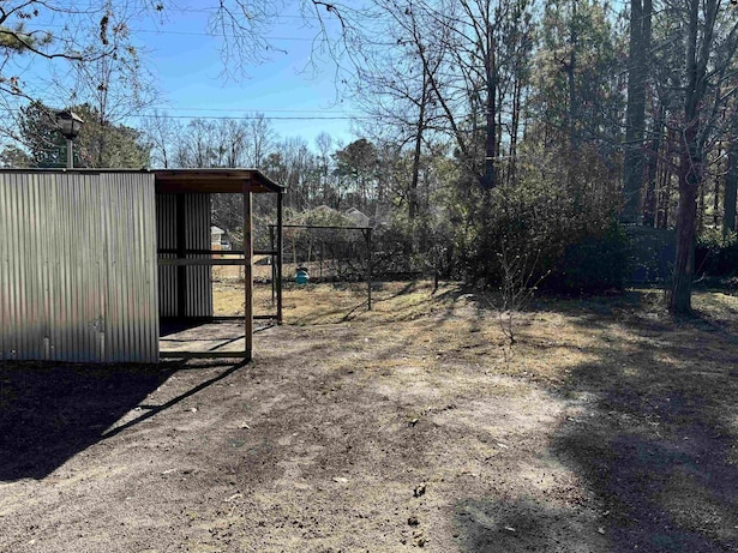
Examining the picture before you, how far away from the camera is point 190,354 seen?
5862 mm

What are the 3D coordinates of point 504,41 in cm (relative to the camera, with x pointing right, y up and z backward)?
(418, 726, -1522)

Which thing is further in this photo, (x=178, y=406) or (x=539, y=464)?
(x=178, y=406)

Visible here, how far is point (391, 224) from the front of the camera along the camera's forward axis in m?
16.3

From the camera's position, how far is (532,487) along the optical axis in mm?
2959

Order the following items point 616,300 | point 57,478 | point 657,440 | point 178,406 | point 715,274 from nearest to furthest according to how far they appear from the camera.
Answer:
point 57,478 < point 657,440 < point 178,406 < point 616,300 < point 715,274

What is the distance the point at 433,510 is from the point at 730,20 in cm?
1025

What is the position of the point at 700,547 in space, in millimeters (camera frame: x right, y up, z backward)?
(1601, -1311, -2367)

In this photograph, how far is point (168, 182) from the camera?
22.7 feet

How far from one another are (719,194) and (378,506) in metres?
32.8

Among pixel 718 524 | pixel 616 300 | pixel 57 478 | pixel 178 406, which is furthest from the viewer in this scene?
pixel 616 300

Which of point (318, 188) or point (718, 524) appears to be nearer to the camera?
point (718, 524)

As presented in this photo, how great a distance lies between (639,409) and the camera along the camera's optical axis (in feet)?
14.5

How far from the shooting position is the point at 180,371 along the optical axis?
18.0 ft

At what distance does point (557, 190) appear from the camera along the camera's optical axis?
38.2 ft

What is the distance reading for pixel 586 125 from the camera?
10.2 m

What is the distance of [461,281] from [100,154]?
11609mm

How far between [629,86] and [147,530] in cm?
1129

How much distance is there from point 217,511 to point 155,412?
1.95m

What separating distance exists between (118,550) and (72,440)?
174cm

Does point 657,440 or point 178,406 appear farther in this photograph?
point 178,406

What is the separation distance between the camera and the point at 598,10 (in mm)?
14344

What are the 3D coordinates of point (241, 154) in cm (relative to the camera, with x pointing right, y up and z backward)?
(-965, 928, -3744)
